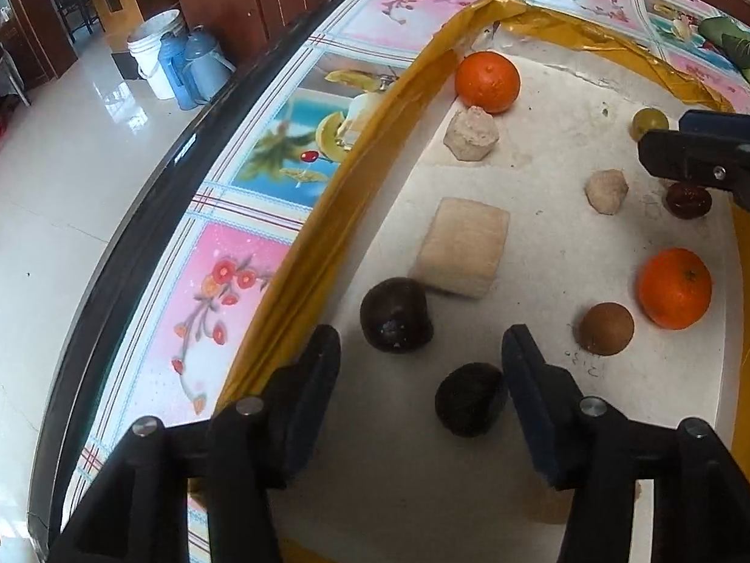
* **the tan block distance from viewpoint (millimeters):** 127
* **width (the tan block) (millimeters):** 28
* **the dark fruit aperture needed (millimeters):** 24
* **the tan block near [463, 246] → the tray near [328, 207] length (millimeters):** 47
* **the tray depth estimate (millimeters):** 117
